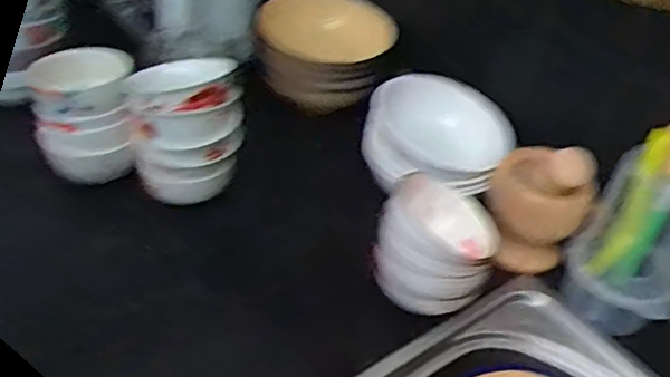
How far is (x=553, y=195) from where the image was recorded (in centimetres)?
68.8

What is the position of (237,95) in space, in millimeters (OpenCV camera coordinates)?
(-103, -98, 700)

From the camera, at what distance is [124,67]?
74.2cm

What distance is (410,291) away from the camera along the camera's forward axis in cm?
63.8

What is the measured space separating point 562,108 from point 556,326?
313 millimetres

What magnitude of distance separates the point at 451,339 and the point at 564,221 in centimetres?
17.4

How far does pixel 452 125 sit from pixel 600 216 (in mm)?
206

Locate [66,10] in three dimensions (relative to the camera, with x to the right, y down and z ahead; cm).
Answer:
(-32.3, -21.4, 80.2)

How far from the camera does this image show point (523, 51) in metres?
0.834

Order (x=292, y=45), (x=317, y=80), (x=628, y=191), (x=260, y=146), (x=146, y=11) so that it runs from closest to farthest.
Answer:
1. (x=628, y=191)
2. (x=260, y=146)
3. (x=317, y=80)
4. (x=292, y=45)
5. (x=146, y=11)

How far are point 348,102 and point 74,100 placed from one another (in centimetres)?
34.5

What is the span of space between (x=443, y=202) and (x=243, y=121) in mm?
229

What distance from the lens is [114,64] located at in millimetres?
741

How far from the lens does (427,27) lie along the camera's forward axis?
2.625 feet

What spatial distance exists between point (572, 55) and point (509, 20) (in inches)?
3.88

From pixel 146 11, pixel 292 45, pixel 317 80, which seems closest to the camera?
pixel 317 80

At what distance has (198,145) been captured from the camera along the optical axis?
2.289 ft

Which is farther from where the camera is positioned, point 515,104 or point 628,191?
point 515,104

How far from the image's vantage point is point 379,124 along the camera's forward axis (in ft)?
2.555

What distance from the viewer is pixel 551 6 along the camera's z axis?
2.587 feet

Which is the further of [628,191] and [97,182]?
[97,182]

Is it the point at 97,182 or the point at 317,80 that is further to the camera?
the point at 317,80

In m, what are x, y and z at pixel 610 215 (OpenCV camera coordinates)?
(0.271, 0.027, 0.657)
